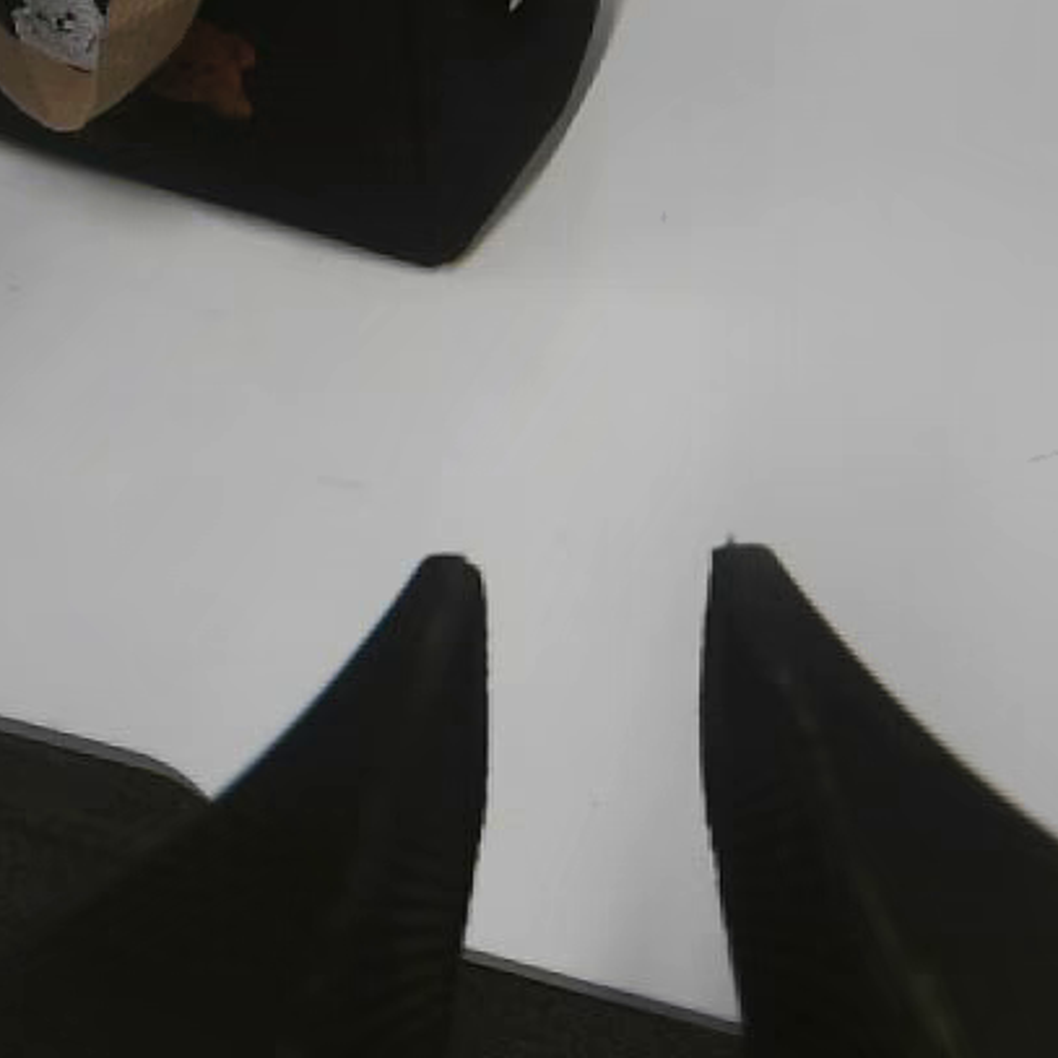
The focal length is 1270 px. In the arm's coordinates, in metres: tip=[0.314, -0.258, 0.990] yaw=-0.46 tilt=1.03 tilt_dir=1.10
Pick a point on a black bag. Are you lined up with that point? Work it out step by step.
Black bag: pixel (373, 19)
Spot straight below the gripper: (577, 1029)
Offset right in the image ≈ -0.056 m
Offset up in the image ≈ 0.238 m
Image right, in the arm's axes = (cos(yaw), sin(yaw)) = (cos(-0.46), sin(-0.46)) = (0.896, -0.444)
Image up, in the arm's axes = (-sin(yaw), cos(yaw)) = (0.444, 0.896)
Move = offset right * image right + offset up * image up = -0.056 * (0.896, -0.444) + 0.238 * (0.444, 0.896) = (0.055, 0.238) m
New position = tip + move = (0.314, -0.258) + (0.055, 0.238) = (0.369, -0.020) m
Length of the move = sqrt(0.055^2 + 0.238^2) = 0.244 m
Lined up (within 0.02 m)? 0.244 >= 0.02, so no
